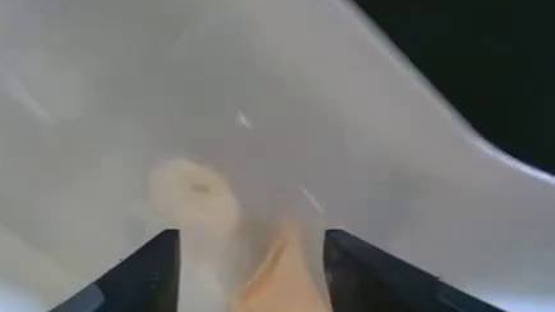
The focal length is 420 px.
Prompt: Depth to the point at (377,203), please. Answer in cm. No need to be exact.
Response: 20 cm

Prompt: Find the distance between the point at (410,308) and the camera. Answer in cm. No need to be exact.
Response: 7 cm

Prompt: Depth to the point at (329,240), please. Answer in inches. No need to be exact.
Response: 4 in

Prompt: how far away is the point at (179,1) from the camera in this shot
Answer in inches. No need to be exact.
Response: 6 in

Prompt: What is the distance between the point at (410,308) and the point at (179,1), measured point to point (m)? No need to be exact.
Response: 0.13 m

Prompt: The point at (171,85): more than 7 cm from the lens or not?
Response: yes

